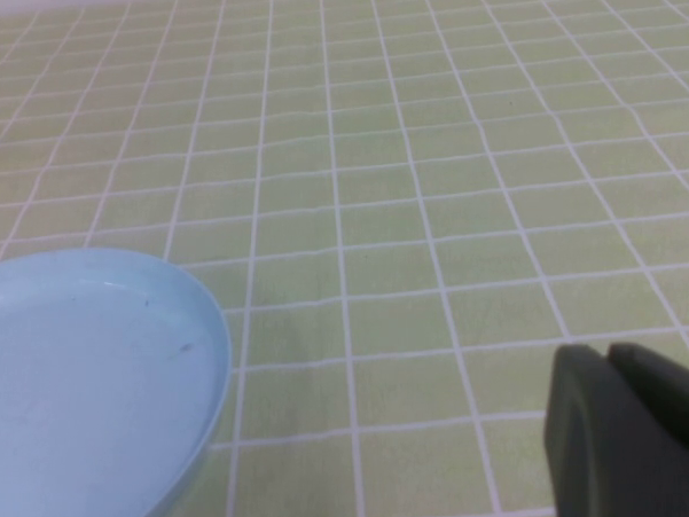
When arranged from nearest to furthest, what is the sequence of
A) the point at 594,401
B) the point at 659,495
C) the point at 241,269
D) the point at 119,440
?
the point at 659,495, the point at 594,401, the point at 119,440, the point at 241,269

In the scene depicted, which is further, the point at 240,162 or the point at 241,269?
the point at 240,162

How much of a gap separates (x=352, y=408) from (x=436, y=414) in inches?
1.36

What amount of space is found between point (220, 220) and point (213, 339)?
0.10 metres

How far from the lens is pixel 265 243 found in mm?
380

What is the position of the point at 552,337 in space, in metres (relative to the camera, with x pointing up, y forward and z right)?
(-0.035, 0.312, 0.093)

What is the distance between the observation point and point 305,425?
285mm

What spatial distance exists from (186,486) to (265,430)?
38 millimetres

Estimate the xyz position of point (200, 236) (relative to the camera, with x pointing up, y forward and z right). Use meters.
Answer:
(0.012, 0.388, -0.081)

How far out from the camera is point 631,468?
0.253 feet

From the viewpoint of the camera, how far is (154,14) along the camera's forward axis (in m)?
0.66

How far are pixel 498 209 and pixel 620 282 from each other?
0.08m

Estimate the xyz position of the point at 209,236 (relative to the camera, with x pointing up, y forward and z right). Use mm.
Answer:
(12, 388, -75)

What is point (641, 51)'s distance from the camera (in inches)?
20.55

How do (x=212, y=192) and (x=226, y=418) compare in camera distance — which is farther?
(x=212, y=192)

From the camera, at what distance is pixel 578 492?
103 millimetres

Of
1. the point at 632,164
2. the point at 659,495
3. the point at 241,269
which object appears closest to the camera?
the point at 659,495

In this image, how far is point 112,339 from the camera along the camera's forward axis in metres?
0.33

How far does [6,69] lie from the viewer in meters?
0.59

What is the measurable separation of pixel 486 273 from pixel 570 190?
0.284ft

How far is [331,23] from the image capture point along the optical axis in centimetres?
60.8

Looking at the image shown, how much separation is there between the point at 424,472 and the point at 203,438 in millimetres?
86

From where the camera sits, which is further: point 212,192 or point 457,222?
point 212,192
